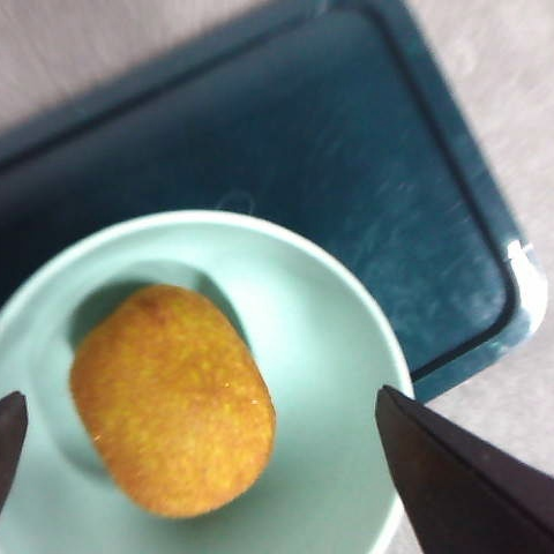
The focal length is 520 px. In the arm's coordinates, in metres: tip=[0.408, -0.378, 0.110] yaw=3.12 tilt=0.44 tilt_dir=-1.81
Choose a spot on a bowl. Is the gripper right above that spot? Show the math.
Bowl: at (319, 337)
Going straight down, the gripper lands at: (196, 385)
Offset right in the image ≈ 0.044 m
Offset up in the image ≈ 0.013 m
Image right, in the arm's axes = (cos(yaw), sin(yaw)) = (cos(3.12), sin(3.12)) = (-1.000, 0.022)
Image up, in the arm's axes = (-sin(yaw), cos(yaw)) = (-0.022, -1.000)
Move = offset right × image right + offset up × image up = 0.044 × (-1.000, 0.022) + 0.013 × (-0.022, -1.000) = (-0.044, -0.012) m
New position = tip + move = (0.408, -0.378) + (-0.044, -0.012) = (0.364, -0.390) m
Length of the move = √((-0.044)² + (-0.012)²) = 0.046 m
Lined up (within 0.02 m)? 0.046 ≥ 0.02, so no
